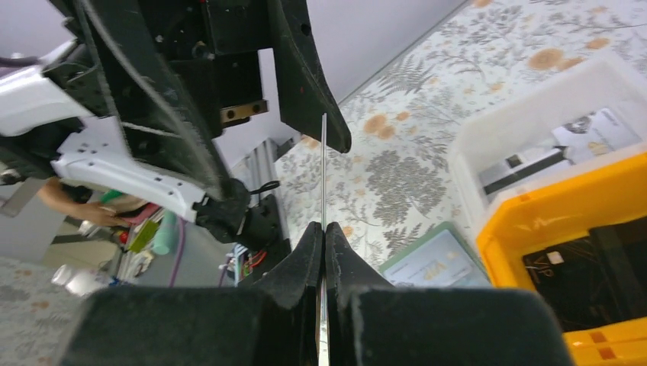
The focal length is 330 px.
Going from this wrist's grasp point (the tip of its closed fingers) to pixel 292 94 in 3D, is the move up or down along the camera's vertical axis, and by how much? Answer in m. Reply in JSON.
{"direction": "up", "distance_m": 0.076}

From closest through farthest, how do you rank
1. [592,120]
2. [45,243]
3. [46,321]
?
[592,120], [46,321], [45,243]

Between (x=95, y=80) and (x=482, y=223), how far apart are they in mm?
368

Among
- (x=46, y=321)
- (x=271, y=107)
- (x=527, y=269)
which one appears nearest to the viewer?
(x=527, y=269)

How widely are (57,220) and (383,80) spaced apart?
2.508 m

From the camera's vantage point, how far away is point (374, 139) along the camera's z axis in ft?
1.866

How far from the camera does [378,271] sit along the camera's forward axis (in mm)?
417

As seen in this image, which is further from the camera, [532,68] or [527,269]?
[532,68]

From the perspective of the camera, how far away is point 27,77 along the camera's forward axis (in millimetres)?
308

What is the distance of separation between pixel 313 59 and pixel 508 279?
24.3 cm

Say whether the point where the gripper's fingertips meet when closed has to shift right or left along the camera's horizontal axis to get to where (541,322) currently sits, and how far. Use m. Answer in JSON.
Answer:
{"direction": "right", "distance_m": 0.022}

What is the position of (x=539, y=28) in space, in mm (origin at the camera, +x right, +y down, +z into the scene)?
(314, -233, 480)

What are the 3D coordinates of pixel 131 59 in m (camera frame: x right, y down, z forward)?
(-0.088, -0.058, 0.147)

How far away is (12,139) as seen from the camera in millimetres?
397

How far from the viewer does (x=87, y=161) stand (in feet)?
1.453

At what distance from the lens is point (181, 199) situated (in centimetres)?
47.6

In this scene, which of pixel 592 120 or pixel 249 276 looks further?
pixel 249 276

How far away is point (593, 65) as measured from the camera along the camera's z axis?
0.310 metres

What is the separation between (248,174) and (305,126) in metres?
0.590

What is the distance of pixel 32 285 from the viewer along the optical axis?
181.8 cm

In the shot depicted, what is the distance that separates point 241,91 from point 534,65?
16.64 inches

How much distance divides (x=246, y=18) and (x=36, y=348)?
87.81 inches

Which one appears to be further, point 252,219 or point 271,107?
point 271,107

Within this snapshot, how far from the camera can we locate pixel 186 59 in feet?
0.634

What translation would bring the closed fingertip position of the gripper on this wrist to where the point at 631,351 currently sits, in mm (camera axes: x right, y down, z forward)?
(178, 78, 42)

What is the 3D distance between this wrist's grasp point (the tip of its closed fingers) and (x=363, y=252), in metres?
0.315

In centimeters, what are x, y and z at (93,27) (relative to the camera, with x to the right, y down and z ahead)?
(-11.2, -7.7, 15.7)
